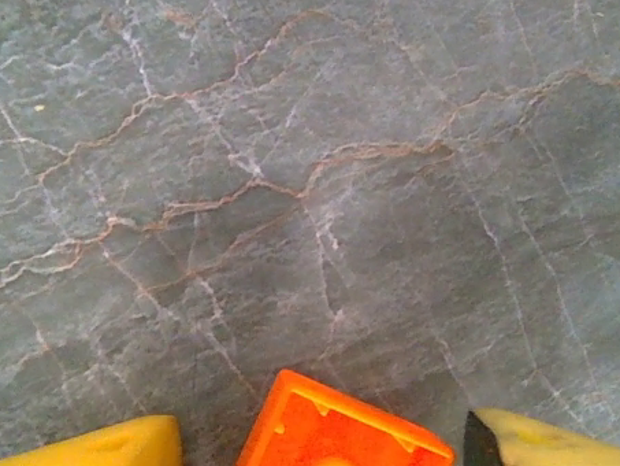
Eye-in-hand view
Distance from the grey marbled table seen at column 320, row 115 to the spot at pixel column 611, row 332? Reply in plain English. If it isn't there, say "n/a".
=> Straight line: 2.9 in.
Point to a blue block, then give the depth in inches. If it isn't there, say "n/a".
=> n/a
